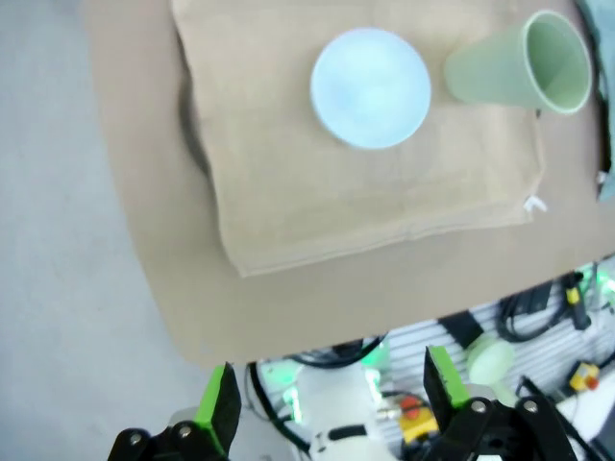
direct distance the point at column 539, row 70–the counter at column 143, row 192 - 0.413 m
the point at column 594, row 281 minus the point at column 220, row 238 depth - 0.248 m
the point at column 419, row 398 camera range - 0.650 m
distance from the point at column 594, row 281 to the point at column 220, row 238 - 0.840 m
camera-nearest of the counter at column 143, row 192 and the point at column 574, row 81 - The point at column 574, row 81
